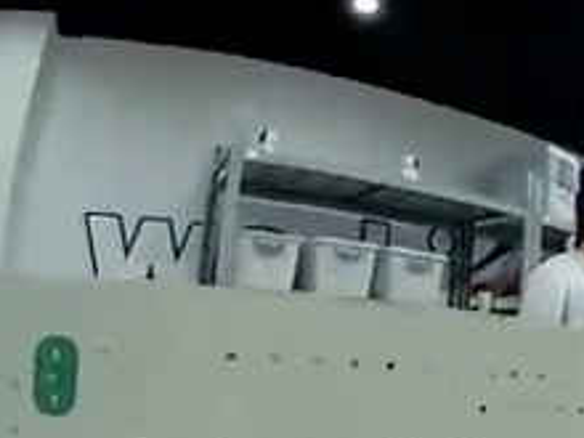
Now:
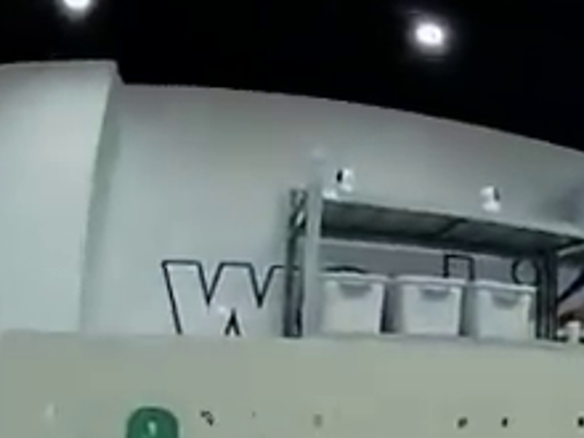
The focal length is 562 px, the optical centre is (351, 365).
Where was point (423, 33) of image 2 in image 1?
[359, 1]
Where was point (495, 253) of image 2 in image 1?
[412, 221]
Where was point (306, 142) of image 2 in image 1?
[235, 101]
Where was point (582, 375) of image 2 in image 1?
[433, 331]
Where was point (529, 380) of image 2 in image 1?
[383, 332]
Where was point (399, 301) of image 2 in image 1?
[313, 261]
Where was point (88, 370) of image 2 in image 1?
[12, 308]
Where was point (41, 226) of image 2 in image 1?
out of view
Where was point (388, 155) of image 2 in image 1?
[315, 119]
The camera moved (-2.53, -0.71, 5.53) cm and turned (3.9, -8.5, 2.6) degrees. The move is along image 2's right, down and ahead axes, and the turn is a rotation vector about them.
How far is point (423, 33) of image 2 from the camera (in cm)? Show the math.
Match in image 1: (359, 1)
Lens distortion: too large to triangulate
Depth ≈ 232.5 cm
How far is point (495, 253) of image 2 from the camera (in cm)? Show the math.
Match in image 1: (412, 221)
Lens distortion: small
With the camera's turn undone = (412, 221) rotated by (-3.9, 8.5, -2.6) degrees = (491, 253)
Parallax in x = 491 - 495 = -4 px, too small to triangulate
Depth ≈ 301.5 cm
